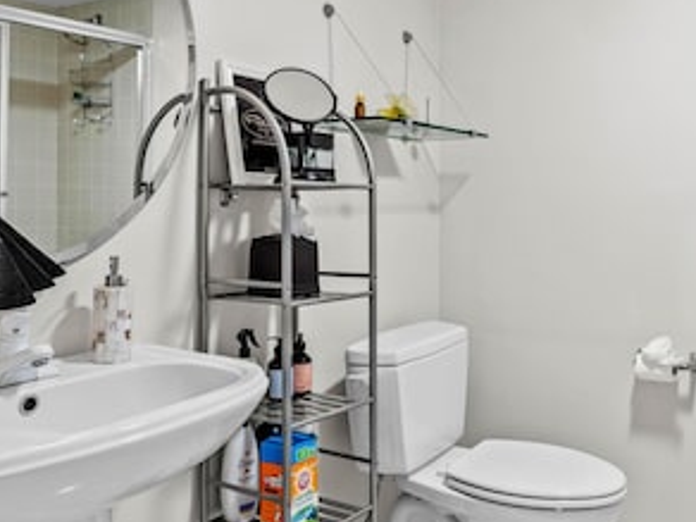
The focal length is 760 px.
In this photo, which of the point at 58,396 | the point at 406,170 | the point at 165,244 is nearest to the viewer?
the point at 58,396

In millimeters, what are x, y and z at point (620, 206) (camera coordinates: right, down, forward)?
(889, -180, 2396)

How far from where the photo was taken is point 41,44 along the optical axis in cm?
159

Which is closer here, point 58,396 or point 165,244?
point 58,396

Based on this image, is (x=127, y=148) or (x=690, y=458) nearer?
(x=127, y=148)

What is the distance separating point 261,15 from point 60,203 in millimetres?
764

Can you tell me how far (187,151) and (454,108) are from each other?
1224 mm

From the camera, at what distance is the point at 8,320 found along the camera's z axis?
4.81ft

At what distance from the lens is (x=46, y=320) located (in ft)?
5.32

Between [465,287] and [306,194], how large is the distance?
0.83m

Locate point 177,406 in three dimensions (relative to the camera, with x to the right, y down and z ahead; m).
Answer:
(-0.28, 0.24, 1.32)

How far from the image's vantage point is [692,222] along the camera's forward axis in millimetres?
2262

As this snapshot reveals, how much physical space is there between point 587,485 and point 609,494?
2.9 inches

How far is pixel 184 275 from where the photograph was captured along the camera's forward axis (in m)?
1.87

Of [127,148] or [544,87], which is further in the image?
[544,87]

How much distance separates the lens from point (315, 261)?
1.94 metres

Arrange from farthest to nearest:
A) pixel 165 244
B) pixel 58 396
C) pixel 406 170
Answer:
pixel 406 170 → pixel 165 244 → pixel 58 396

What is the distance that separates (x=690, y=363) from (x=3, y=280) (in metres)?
1.87

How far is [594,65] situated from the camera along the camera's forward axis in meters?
2.43

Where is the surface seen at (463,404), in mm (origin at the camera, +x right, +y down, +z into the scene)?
(393, 472, 2559)

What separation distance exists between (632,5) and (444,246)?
106 centimetres

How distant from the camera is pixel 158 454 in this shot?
127cm

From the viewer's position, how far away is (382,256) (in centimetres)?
252
